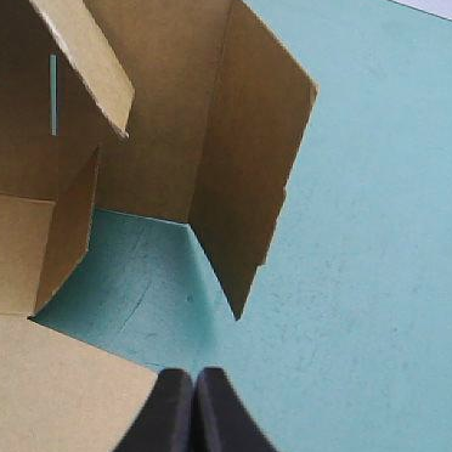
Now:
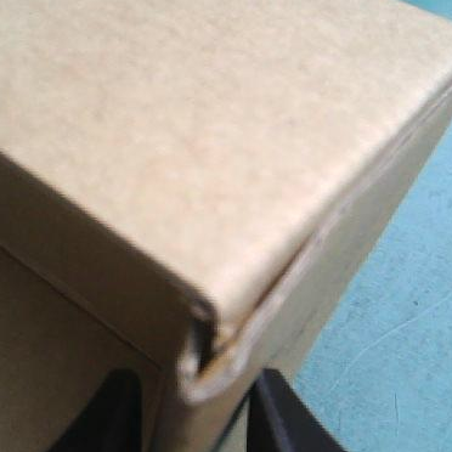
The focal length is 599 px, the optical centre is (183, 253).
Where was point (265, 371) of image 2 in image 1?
on the gripper
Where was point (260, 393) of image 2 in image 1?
on the gripper
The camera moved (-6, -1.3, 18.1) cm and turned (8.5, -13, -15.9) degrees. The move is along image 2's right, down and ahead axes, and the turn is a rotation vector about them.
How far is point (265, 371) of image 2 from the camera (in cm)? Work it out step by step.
Match in image 1: it moves with the camera, so can't triangulate
Depth ≈ 11.6 cm
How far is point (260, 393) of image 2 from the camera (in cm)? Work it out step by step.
Match in image 1: it moves with the camera, so can't triangulate
Depth ≈ 10.6 cm
